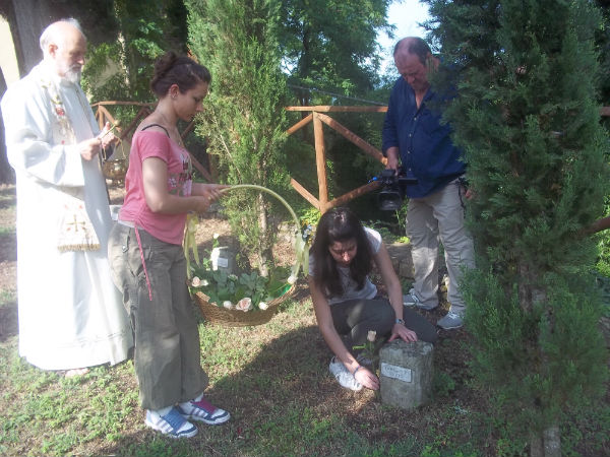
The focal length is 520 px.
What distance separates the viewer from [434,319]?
3.75 m

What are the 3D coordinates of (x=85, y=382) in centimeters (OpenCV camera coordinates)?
(-134, 94, 318)

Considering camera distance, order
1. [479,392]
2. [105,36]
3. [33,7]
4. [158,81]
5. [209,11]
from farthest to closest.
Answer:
[105,36] > [33,7] > [209,11] > [479,392] > [158,81]

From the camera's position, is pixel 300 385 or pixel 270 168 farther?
pixel 270 168

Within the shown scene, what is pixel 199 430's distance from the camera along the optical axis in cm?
266

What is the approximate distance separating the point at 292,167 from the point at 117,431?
4.77 meters

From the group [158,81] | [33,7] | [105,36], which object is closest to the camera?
[158,81]

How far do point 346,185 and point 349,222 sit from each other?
404 cm

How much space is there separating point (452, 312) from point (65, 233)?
2525 mm

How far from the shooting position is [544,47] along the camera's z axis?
1.74 meters

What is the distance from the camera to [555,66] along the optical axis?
68.0 inches

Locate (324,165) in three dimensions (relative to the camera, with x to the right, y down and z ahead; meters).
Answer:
(0.19, -0.59, 4.84)

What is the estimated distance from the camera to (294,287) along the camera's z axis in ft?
8.95

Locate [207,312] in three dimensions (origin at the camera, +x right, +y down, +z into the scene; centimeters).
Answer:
(-50, 43, 267)

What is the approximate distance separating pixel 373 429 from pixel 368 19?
1056 cm

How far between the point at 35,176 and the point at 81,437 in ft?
4.63

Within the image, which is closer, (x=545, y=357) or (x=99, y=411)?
(x=545, y=357)

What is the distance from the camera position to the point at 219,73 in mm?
4215

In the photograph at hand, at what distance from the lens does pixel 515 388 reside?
1951mm

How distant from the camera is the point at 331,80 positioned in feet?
34.9

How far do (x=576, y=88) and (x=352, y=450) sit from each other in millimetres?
1791

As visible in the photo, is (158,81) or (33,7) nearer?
(158,81)

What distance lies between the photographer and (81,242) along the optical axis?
305 centimetres
